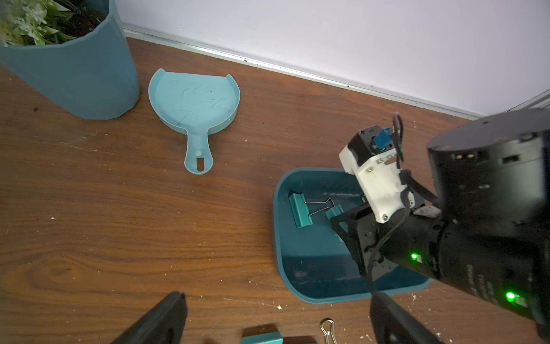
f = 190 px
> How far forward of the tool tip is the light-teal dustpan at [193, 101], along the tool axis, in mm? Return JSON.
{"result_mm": 301}
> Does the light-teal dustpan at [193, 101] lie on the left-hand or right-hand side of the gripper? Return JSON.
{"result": "left"}
